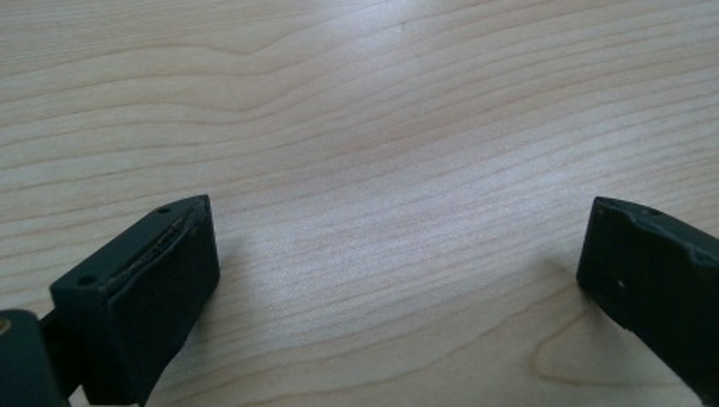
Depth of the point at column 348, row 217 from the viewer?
Around 10.3 centimeters.

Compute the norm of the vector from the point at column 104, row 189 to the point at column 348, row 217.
Around 7.2 centimeters.

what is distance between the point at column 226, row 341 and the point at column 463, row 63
Around 11.2 centimeters.

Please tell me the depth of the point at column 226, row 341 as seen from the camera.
Around 9.0 centimeters.

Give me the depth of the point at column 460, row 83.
Around 12.2 centimeters.

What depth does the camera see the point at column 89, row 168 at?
Around 11.0 centimeters.

